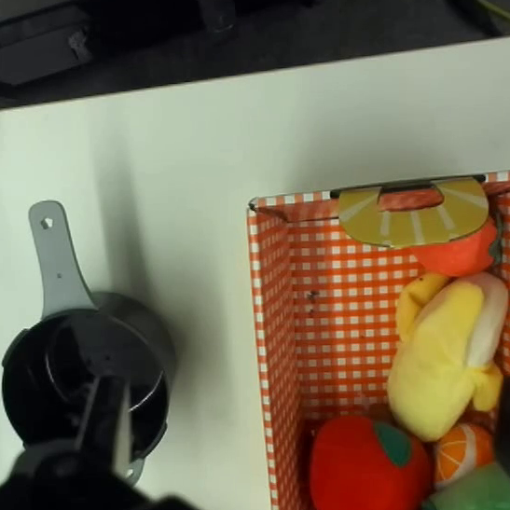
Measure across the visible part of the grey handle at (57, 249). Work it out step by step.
True size ≈ 7.3 cm
Edge pixels: (49, 201), (68, 310)
Size in the image = √((68 − 49)² + (310 − 201)²) = 111 px
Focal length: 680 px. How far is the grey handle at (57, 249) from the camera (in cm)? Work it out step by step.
Depth = focal length × true size ÷ size in the image = 680 × 7.3 ÷ 111 = 44.7 cm
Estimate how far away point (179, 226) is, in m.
0.510
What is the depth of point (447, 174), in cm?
48.1
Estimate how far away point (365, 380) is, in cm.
51.2
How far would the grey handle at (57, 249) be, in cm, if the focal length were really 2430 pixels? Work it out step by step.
Depth = focal length × true size ÷ size in the image = 2430 × 7.3 ÷ 111 = 159.8 cm
